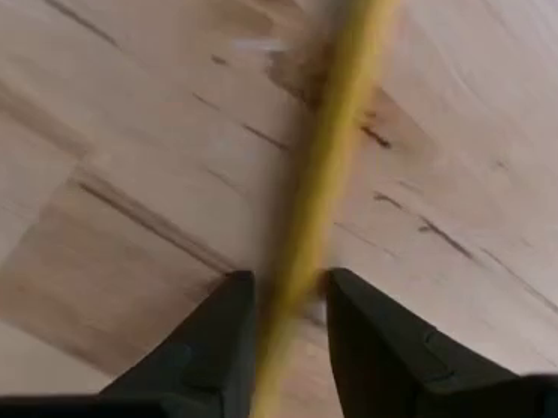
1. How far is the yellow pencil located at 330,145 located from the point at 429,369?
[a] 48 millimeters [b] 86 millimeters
a
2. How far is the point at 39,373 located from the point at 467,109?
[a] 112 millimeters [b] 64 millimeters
a
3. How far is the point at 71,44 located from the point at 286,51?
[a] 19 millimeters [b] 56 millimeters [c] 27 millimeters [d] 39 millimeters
d
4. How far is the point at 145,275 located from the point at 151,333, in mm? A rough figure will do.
15 millimeters
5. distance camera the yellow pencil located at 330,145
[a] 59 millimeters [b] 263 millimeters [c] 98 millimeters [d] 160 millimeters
c
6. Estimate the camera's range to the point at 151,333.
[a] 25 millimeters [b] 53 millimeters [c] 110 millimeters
c
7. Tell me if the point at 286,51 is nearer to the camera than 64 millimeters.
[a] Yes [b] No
b
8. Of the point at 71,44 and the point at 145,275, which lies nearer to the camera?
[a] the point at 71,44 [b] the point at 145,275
a
